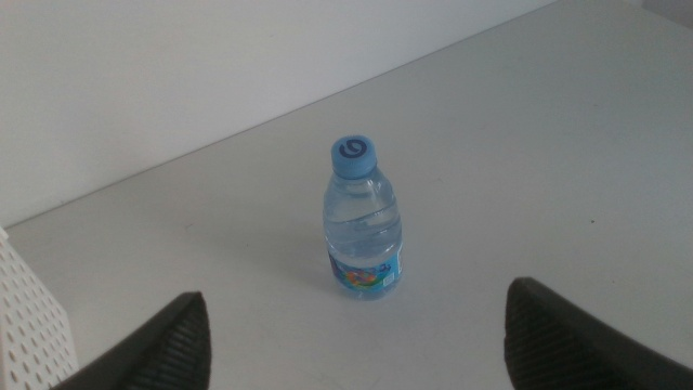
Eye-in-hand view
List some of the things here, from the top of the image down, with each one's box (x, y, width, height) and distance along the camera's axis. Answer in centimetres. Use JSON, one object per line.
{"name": "clear plastic water bottle", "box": [323, 135, 79, 165], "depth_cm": 37.2}
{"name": "white perforated plastic basket", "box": [0, 227, 78, 163], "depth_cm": 37.2}

